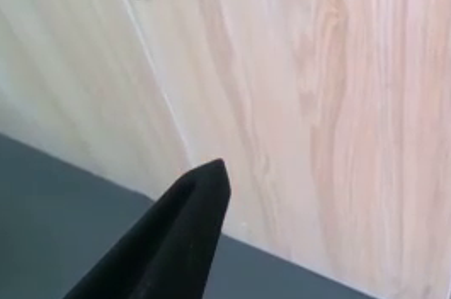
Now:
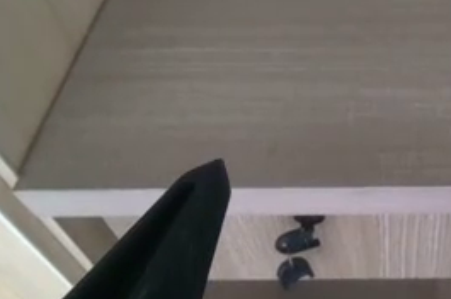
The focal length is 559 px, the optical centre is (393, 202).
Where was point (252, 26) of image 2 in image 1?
out of view
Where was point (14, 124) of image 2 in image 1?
out of view
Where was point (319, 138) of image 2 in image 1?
out of view
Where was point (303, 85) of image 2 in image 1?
out of view
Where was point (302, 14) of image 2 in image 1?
out of view
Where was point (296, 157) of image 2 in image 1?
out of view
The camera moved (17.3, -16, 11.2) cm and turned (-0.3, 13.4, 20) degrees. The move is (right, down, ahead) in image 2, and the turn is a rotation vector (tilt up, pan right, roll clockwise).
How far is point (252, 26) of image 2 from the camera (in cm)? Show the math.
Same point in image 1: out of view, so can't triangulate
Depth ≈ 42.6 cm
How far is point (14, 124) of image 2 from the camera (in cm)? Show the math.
Same point in image 1: out of view, so can't triangulate
Depth ≈ 33.9 cm
